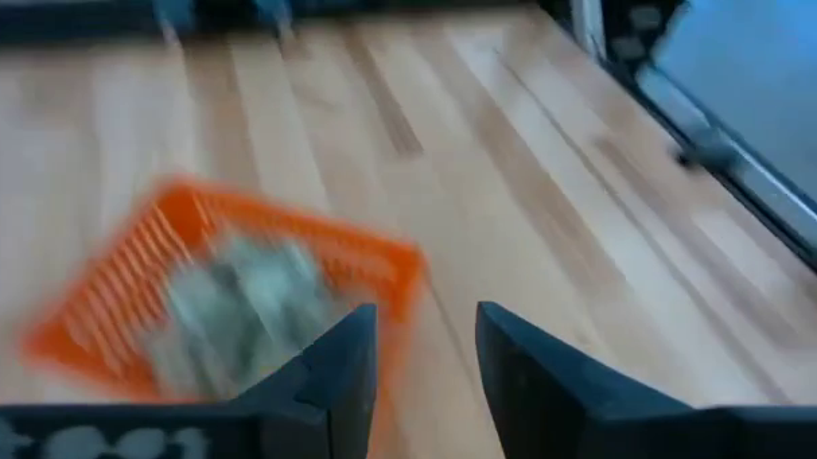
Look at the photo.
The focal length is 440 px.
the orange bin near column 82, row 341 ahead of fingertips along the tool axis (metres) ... 0.08
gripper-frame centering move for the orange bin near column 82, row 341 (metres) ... left: 0.16; down: 0.06
